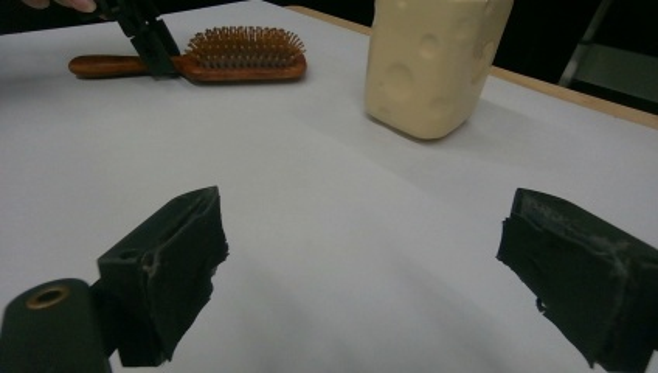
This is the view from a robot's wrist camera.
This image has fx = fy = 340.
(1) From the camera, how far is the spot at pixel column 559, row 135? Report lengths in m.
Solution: about 0.30 metres
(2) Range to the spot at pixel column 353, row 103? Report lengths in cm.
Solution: about 33 centimetres
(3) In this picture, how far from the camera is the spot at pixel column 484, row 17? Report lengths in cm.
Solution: about 22 centimetres
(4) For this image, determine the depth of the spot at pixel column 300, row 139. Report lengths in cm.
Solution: about 28 centimetres
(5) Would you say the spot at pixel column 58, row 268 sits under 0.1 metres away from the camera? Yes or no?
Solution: no
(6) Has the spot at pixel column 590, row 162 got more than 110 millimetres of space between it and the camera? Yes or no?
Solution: yes
